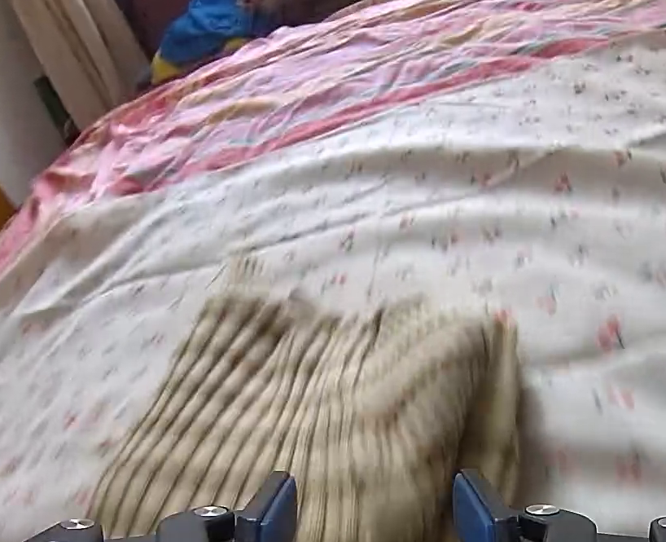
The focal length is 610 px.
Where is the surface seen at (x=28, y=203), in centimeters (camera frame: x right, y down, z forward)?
(-61.9, -15.0, 112.9)

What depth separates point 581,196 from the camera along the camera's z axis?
0.371 meters

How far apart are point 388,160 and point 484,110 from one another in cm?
10.0

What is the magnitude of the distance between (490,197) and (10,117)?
2392mm

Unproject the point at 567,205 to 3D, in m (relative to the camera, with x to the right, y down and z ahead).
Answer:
(0.147, -0.044, 0.365)

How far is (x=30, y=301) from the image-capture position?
0.613 meters

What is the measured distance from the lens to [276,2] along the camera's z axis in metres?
1.593

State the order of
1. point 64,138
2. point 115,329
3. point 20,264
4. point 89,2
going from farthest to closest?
point 64,138, point 89,2, point 20,264, point 115,329

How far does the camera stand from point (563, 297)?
0.302 meters

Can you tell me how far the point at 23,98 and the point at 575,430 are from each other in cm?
263.9

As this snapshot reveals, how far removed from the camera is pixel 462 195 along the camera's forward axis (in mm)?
431

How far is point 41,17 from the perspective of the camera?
209.5 centimetres

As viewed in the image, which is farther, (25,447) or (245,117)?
(245,117)

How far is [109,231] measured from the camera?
671 millimetres

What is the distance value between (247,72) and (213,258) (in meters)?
0.619

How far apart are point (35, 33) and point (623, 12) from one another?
2272mm

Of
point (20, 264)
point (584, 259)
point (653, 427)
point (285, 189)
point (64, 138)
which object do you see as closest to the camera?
point (653, 427)

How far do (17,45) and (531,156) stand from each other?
256.1 cm

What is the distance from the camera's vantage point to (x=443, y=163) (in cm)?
46.4

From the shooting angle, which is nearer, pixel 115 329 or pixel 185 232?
pixel 115 329

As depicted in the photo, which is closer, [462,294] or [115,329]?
[462,294]

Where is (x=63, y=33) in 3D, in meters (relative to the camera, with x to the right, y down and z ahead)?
(-1.074, -0.963, 2.126)

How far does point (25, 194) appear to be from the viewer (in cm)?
224.0
